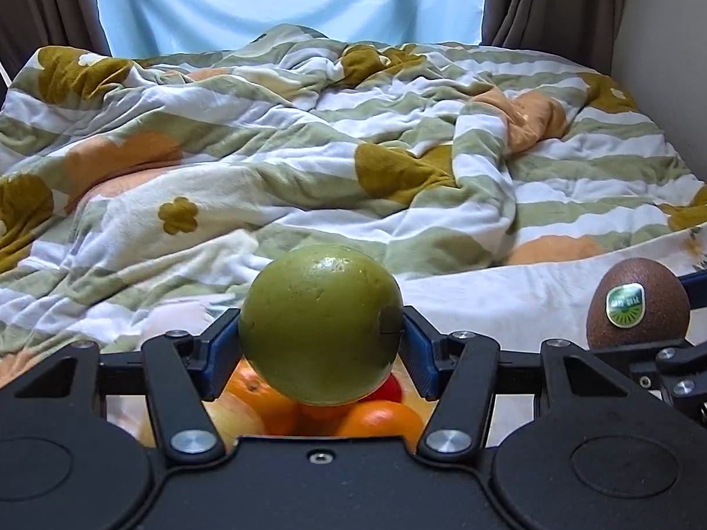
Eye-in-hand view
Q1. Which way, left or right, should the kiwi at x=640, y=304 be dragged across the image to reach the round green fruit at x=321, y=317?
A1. left

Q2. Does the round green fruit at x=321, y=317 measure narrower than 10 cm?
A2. yes

